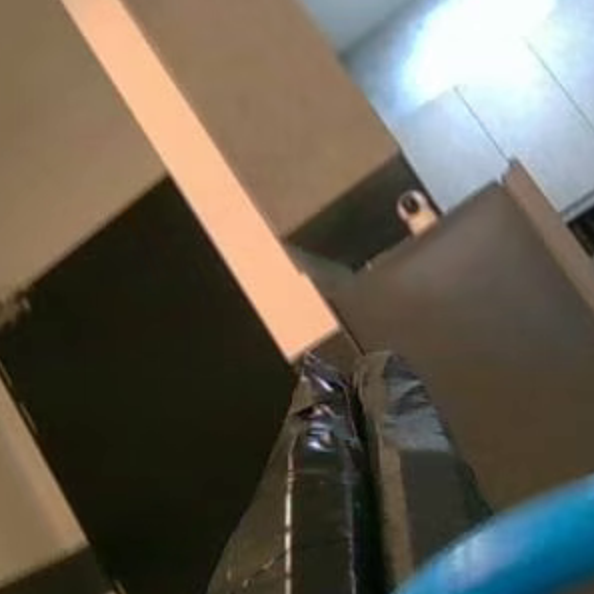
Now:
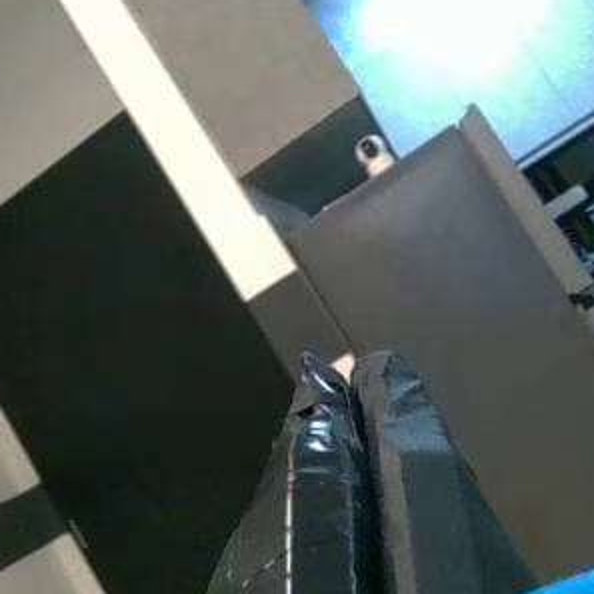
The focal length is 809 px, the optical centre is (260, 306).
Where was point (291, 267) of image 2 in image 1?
[333, 325]
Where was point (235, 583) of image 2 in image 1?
on the gripper
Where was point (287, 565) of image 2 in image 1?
on the gripper
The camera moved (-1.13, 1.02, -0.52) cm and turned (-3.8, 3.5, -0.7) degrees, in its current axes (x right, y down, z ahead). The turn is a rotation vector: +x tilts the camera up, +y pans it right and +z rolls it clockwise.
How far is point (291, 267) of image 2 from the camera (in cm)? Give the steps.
In image 1: (333, 325)
Lens distortion: small
Without the rotation = (333, 325) rotated by (3.8, -3.5, 0.7) degrees = (283, 272)
Disparity in x = 283 - 291 = -8 px, too small to triangulate
Depth ≈ 150.8 cm
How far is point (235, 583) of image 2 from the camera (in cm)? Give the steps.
In image 1: it moves with the camera, so can't triangulate
Depth ≈ 7.6 cm
